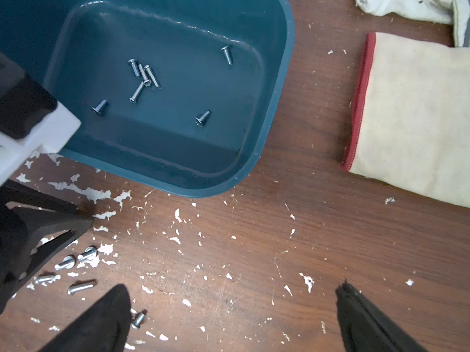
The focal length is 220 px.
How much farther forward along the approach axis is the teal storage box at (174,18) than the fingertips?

approx. 8.1 inches

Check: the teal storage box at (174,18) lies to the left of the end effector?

yes

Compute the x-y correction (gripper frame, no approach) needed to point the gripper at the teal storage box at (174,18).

2.4 inches left, 4.8 inches up

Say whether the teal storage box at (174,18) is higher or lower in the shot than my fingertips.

higher

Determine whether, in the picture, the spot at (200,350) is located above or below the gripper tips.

below

